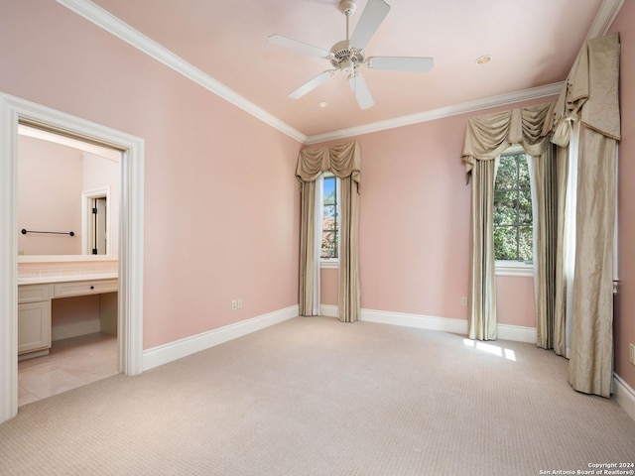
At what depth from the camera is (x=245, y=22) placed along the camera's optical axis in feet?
7.98

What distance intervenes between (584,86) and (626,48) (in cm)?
28

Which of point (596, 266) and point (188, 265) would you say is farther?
point (188, 265)

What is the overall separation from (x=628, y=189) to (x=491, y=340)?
215cm

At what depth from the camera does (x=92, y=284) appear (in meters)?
3.40

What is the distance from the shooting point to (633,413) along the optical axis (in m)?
1.91

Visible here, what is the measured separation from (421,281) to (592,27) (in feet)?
9.60

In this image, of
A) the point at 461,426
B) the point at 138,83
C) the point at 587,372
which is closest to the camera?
the point at 461,426

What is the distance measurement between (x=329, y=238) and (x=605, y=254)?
3.36m

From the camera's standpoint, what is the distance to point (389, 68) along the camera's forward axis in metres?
2.30

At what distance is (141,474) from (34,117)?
7.42ft

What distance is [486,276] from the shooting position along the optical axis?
3.54 metres

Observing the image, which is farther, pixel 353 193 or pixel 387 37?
pixel 353 193

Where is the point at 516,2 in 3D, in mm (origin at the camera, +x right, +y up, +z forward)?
(1434, 1699, 2199)

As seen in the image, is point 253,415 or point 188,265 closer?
point 253,415

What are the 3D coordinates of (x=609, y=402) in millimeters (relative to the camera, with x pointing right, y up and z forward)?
(2028, -1140, 2117)

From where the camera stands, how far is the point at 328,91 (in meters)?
3.47

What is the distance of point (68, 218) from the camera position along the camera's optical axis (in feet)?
13.4

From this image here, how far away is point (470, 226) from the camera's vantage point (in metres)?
3.71

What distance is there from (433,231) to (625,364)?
2.26m

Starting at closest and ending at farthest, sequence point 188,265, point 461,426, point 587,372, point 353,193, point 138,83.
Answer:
point 461,426, point 587,372, point 138,83, point 188,265, point 353,193

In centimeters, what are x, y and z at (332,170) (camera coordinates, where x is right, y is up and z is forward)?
(23, 102, 457)

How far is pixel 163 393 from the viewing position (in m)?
2.27
